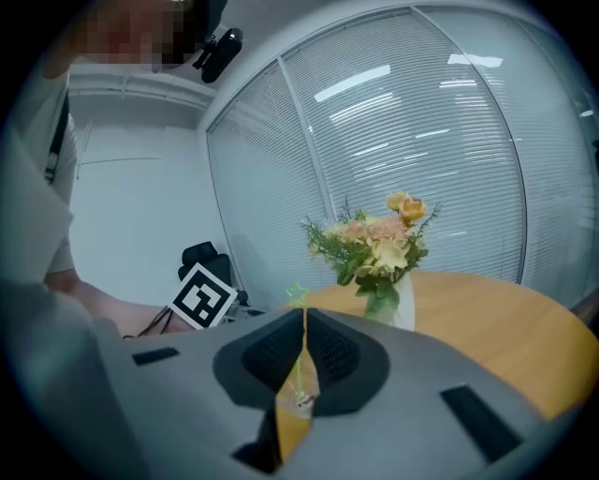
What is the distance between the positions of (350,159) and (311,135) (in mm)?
280

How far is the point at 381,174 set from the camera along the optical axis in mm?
599

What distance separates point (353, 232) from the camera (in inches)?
7.65

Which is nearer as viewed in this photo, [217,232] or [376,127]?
[376,127]

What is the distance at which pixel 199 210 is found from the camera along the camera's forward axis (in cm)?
132.0

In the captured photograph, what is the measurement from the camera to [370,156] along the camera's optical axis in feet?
1.973

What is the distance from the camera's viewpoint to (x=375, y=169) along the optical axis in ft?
1.986

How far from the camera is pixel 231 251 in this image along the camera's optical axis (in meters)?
1.344

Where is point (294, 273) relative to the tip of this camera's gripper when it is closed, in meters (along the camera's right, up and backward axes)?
(-0.045, -0.203, -0.903)

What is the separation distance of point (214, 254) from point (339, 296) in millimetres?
1212

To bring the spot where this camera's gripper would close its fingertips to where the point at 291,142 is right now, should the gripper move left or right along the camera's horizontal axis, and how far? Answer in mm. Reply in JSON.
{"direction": "left", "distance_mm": 55}

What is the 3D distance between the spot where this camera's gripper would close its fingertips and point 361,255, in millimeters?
125

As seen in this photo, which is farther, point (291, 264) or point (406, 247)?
point (291, 264)

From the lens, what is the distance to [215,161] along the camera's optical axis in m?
1.197

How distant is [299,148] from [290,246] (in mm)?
631

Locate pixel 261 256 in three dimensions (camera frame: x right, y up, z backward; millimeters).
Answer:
(-330, -152, -1138)

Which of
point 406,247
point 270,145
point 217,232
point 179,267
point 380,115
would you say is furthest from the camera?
point 217,232

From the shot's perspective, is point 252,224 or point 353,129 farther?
point 252,224

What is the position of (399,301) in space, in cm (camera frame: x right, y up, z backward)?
(15.3, -9.9, -18.5)

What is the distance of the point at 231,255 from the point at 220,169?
0.860 metres

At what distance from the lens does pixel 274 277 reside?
1.116 meters

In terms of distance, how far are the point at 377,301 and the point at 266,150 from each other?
1.063m

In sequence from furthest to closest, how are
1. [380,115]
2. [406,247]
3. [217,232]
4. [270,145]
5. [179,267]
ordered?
[217,232] > [179,267] > [270,145] > [380,115] > [406,247]

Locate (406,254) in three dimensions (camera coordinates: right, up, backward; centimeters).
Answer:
(14.5, -2.3, -16.8)

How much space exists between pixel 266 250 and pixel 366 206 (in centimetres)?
78.3

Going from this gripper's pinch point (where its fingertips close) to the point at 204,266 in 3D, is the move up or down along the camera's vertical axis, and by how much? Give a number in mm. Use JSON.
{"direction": "down", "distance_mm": 213}

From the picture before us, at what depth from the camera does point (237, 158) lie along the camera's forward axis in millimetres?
1043
